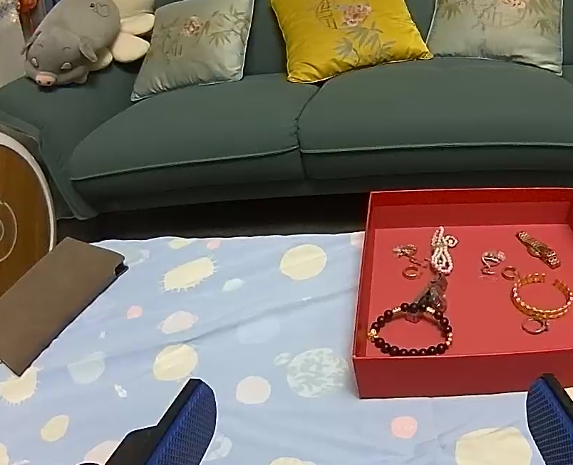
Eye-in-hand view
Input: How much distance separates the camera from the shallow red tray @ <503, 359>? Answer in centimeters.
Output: about 26 centimeters
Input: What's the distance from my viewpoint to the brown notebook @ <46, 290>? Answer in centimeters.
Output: about 51 centimeters
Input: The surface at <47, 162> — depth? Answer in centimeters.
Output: about 119 centimeters
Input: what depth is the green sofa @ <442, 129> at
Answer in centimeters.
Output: about 89 centimeters
